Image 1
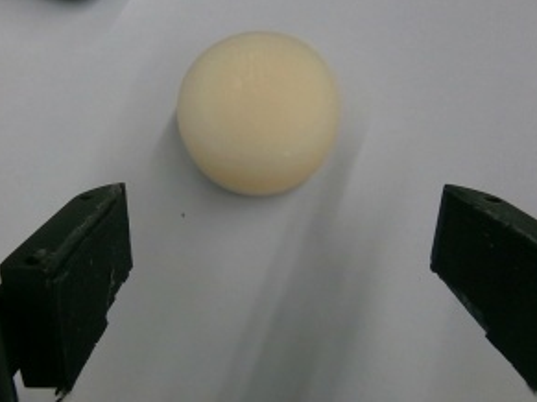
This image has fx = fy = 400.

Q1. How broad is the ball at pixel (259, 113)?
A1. 0.064 m

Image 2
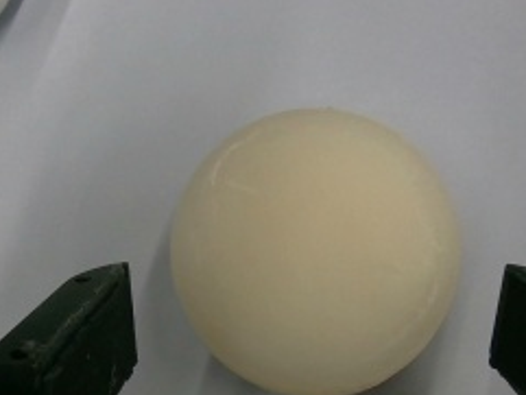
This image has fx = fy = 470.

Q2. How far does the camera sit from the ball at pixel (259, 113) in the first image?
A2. 0.148 m

